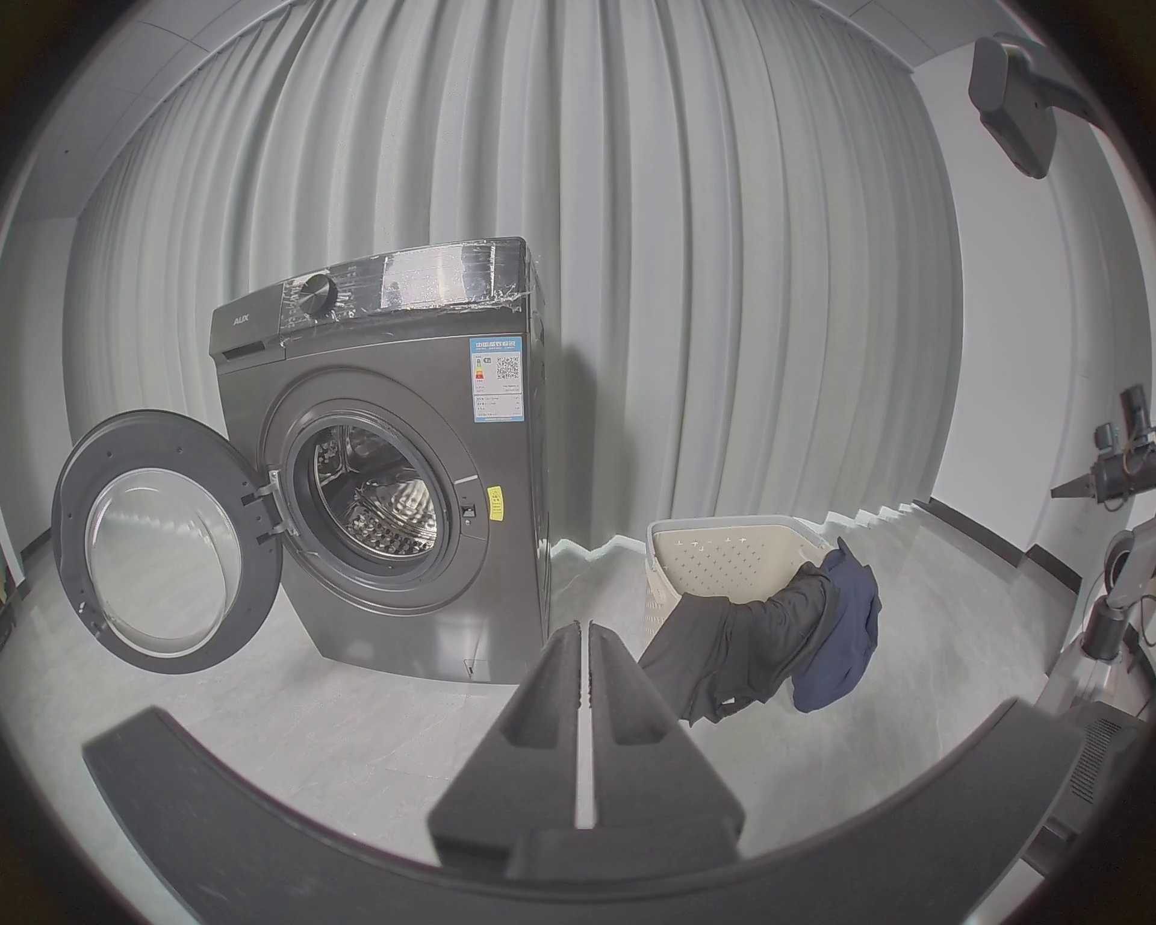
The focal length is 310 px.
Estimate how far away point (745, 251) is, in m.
0.861
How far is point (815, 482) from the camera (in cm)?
115.9
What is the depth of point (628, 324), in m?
0.946
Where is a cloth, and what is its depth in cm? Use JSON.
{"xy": [720, 656], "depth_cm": 40.8}
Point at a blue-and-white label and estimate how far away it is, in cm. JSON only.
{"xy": [495, 358], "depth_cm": 38.2}
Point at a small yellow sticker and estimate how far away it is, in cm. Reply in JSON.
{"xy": [495, 489], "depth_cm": 44.4}
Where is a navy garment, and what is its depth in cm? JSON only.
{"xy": [837, 666], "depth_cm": 41.3}
